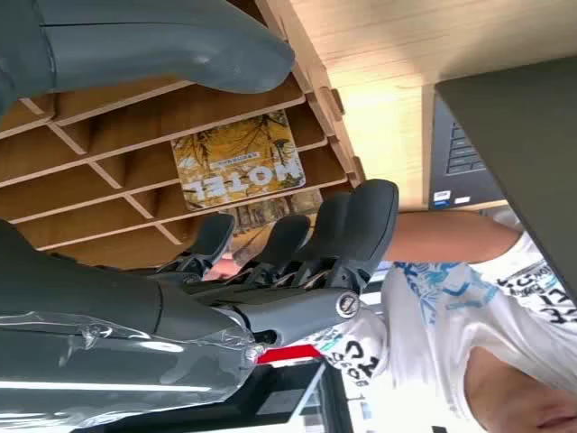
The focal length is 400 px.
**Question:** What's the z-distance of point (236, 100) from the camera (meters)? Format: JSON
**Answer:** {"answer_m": 0.199}

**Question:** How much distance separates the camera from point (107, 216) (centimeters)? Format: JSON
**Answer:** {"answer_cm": 26.2}

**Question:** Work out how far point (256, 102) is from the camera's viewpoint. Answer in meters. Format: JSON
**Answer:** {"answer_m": 0.194}

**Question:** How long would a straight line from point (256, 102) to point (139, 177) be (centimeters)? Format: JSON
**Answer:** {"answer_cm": 8.6}

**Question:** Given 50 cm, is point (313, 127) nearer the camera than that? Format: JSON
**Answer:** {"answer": true}

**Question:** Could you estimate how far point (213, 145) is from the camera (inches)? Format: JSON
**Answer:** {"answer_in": 8.4}

